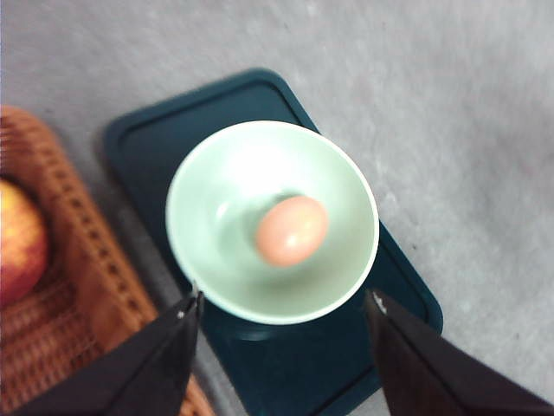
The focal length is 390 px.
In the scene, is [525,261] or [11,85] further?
[525,261]

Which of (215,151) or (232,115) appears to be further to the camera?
(232,115)

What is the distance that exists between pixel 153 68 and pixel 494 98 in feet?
1.139

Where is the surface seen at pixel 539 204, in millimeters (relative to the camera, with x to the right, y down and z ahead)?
(245, -3, 385)

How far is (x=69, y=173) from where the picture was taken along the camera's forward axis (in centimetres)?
23.1

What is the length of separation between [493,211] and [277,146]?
0.220m

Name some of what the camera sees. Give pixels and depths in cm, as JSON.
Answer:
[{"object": "egg", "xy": [293, 230], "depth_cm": 27.7}]

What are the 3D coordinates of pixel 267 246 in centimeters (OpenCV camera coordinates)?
(-1.5, 2.8, 28.1)

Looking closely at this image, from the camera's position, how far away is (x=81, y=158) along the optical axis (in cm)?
29.9

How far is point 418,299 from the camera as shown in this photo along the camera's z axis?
31.6 centimetres

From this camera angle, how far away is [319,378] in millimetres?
278

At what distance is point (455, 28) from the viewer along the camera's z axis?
44.9cm

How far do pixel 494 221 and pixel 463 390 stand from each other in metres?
0.332

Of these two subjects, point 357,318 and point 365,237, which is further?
point 357,318

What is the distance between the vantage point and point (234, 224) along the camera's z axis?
30.0 cm

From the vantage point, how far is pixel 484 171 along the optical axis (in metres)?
0.385

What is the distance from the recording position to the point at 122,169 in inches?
11.72

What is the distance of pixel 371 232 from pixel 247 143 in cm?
10.7
